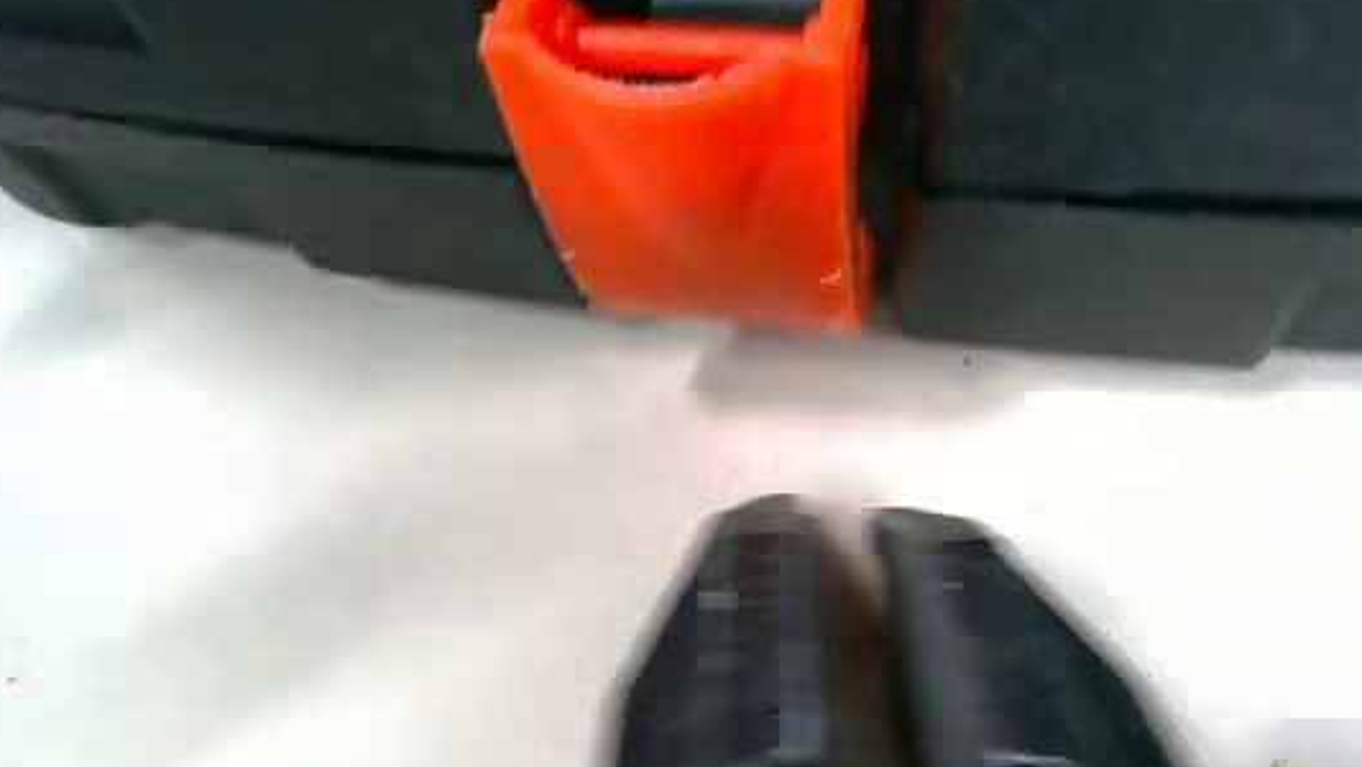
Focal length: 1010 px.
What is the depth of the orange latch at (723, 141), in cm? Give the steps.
Physical span ≈ 2.9 cm
Edge pixels: (510, 137), (857, 145)
Apparent span = √((857 - 510)² + (145 - 137)²) = 347 px
Depth = focal length × physical span / apparent span = 1010 × 2.9 / 347 = 8.4 cm
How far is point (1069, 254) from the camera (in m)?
0.094
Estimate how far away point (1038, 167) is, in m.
0.086
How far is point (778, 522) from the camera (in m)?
0.110
